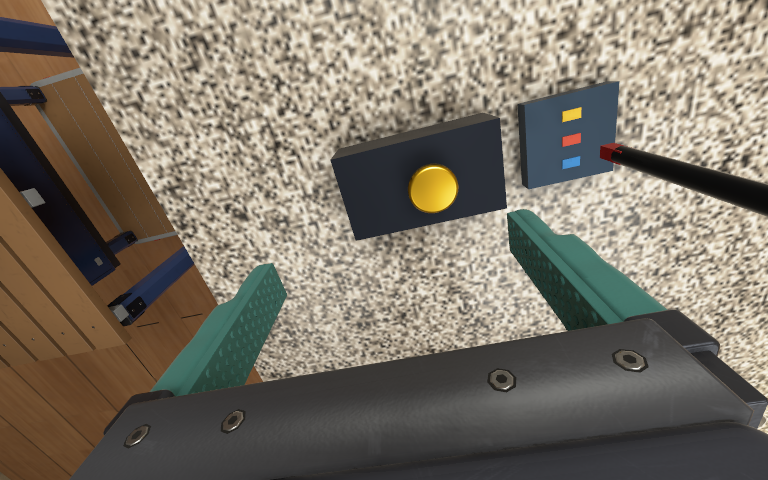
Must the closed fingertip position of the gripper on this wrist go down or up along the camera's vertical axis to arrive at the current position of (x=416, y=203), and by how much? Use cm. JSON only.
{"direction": "up", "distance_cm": 4.6}

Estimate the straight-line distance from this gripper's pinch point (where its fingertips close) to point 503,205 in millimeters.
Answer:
254

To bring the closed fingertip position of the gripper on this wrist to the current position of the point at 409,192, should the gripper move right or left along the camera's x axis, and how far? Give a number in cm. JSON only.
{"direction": "right", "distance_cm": 2.4}

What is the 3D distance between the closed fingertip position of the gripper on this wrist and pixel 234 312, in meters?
0.070

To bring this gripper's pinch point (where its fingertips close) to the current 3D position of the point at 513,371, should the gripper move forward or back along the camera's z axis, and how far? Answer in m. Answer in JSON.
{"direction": "back", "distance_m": 0.097}

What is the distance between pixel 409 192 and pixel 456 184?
0.048 metres

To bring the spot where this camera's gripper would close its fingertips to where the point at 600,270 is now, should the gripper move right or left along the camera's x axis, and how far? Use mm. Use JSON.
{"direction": "right", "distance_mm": 60}

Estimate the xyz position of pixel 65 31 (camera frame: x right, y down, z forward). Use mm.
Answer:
(-348, -228, 349)

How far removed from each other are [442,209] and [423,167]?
1.93 inches

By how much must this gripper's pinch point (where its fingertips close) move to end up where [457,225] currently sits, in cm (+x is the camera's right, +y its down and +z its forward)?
(10.0, -2.8, 29.2)

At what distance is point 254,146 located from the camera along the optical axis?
1.313ft

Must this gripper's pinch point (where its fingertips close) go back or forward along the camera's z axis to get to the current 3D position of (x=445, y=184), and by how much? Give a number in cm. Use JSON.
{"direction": "forward", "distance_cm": 17.1}

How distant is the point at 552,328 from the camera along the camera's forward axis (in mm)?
523

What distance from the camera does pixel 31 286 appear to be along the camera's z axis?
0.585 m

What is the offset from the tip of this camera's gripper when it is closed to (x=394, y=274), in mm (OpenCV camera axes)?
(13, 44, 329)

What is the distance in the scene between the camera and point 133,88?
0.373 meters

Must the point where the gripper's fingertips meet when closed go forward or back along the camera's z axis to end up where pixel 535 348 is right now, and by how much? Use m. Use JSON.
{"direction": "back", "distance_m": 0.094}

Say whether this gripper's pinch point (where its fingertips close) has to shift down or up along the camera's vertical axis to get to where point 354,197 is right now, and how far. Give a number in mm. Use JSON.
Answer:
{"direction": "up", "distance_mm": 56}

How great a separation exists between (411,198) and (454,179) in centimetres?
4.7

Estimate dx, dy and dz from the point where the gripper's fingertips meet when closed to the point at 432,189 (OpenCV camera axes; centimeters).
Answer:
(4.7, -5.9, 17.3)
